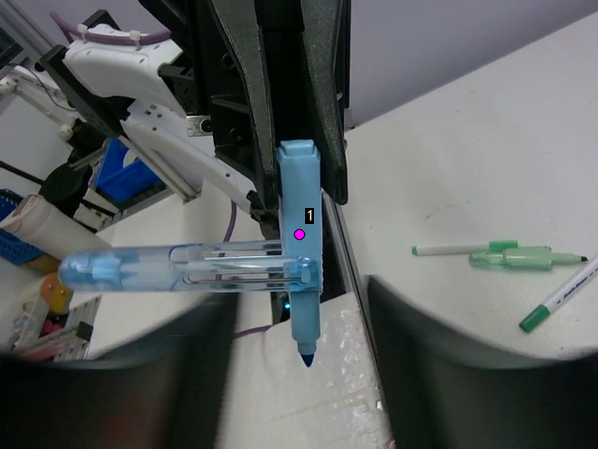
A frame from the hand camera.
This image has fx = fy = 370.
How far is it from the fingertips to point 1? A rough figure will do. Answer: It's 4 centimeters.
